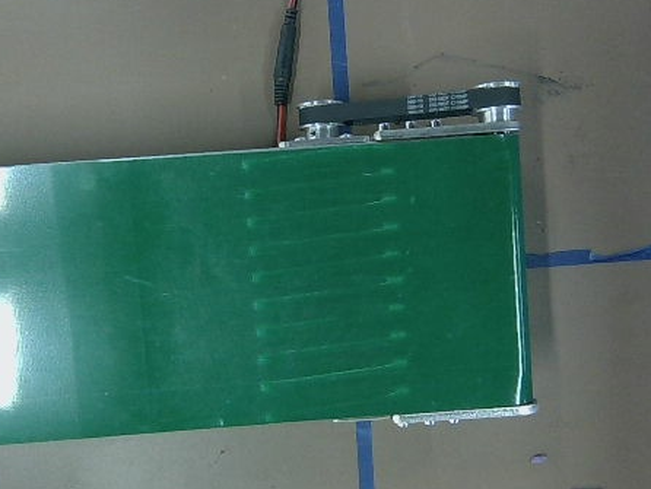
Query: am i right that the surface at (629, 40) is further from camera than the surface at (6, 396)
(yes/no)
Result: Yes.
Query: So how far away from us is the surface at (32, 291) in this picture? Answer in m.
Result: 0.362
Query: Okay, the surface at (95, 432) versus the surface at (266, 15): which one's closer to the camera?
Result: surface at (95, 432)
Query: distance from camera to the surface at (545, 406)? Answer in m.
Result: 0.446
